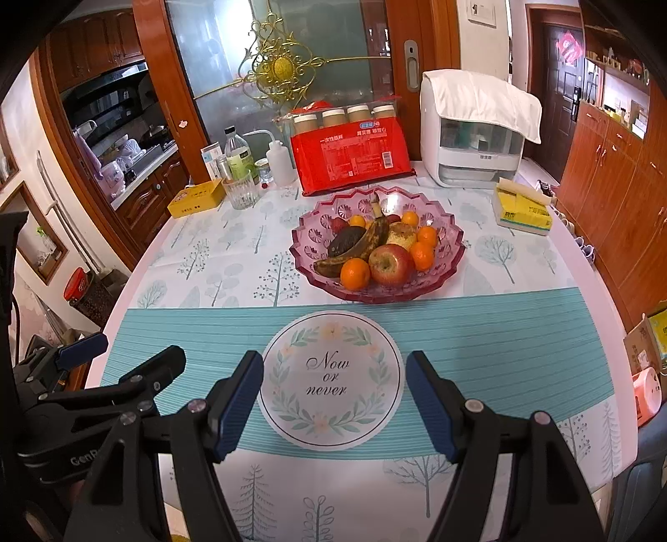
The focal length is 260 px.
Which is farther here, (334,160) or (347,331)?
(334,160)

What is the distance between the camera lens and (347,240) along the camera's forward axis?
409 millimetres

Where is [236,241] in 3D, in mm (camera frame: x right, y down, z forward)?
(-223, -104, 545)

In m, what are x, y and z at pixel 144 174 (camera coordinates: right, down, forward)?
(-1.236, -0.733, 1.197)

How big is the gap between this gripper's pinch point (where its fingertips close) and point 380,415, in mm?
209

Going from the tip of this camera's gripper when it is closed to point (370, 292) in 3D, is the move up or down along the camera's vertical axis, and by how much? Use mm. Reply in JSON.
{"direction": "up", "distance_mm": 29}

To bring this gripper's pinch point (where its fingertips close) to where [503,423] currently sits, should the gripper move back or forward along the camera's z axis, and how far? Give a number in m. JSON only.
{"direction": "back", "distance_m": 0.064}

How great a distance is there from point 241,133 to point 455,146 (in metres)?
0.634

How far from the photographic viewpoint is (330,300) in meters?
0.408

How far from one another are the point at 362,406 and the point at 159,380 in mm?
253

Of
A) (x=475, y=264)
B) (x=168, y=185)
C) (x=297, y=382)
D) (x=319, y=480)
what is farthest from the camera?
(x=168, y=185)

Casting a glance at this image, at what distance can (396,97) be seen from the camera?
508 mm

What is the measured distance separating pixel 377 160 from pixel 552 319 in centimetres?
51.7

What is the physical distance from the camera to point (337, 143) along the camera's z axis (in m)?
0.529

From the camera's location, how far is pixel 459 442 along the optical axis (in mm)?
62

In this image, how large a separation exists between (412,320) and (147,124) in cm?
254.6

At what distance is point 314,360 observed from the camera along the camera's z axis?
34.8 cm

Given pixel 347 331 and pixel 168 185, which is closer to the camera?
pixel 347 331

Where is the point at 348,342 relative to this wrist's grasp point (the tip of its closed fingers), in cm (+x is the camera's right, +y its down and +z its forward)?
(1.9, 4.2, 23.0)

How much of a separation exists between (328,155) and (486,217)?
1.279 feet

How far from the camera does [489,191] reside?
0.546m

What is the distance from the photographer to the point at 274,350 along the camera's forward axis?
36.6cm

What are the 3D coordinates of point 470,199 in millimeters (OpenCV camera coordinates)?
(329, -211, 530)

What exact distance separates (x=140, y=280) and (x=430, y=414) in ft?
2.297

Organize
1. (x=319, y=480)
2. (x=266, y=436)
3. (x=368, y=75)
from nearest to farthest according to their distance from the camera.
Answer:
(x=319, y=480)
(x=266, y=436)
(x=368, y=75)

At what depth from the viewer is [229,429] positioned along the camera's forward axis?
0.235ft

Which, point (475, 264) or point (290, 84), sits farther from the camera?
point (290, 84)
